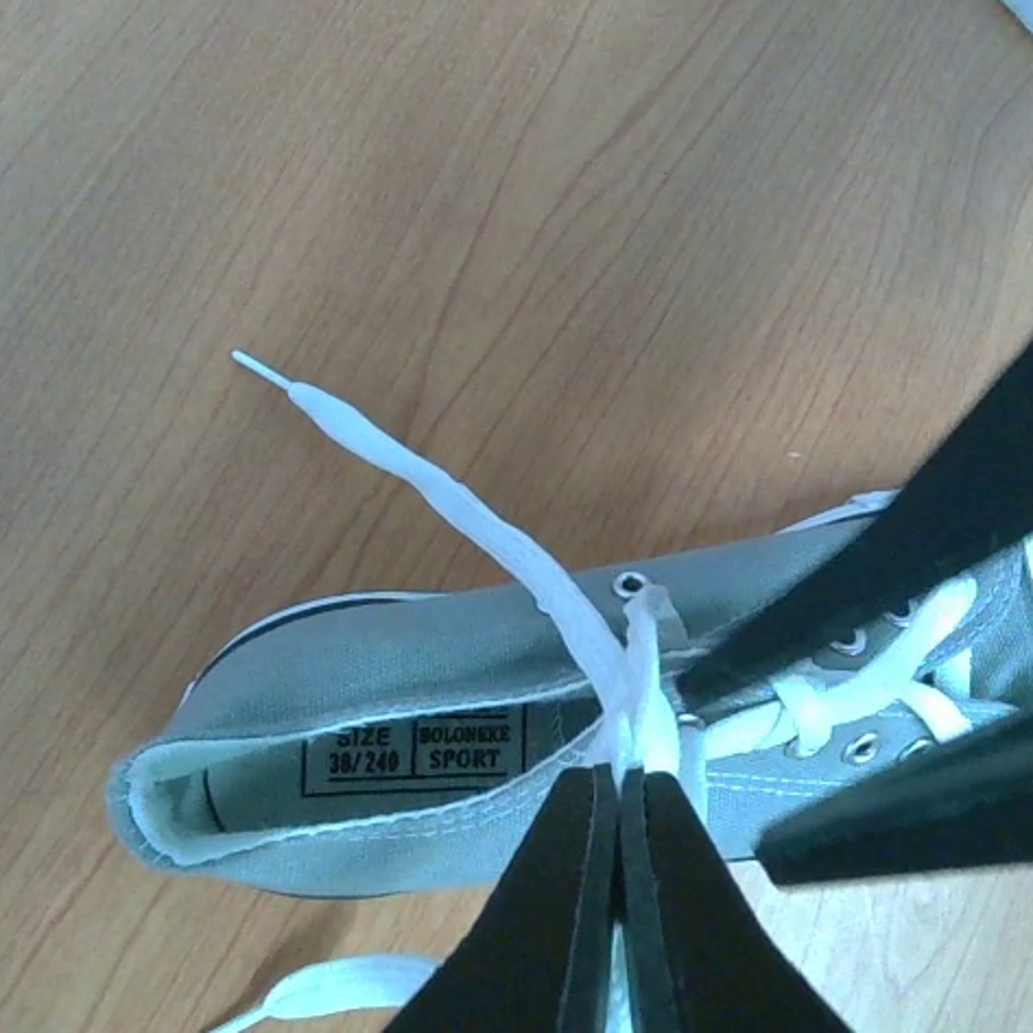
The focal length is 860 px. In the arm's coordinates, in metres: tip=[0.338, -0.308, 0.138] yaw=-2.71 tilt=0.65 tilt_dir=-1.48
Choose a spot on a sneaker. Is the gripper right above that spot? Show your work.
Sneaker: at (374, 743)
Spot straight below the gripper: (618, 821)
Gap right in the picture ≈ -0.029 m
Gap up in the picture ≈ 0.000 m
Picture right, in the arm's axes = (cos(yaw), sin(yaw)) = (cos(-2.71), sin(-2.71)) = (-0.908, -0.418)
Picture up, in the arm's axes = (-sin(yaw), cos(yaw)) = (0.418, -0.908)
Move = gap right × picture right + gap up × picture up = -0.029 × (-0.908, -0.418) + 0.000 × (0.418, -0.908) = (0.026, 0.012) m
Target = tip + move = (0.338, -0.308) + (0.026, 0.012) = (0.364, -0.296) m
Distance to move = √(0.026² + 0.012²) = 0.029 m
Lined up (within 0.02 m)? 0.029 ≥ 0.02, so no
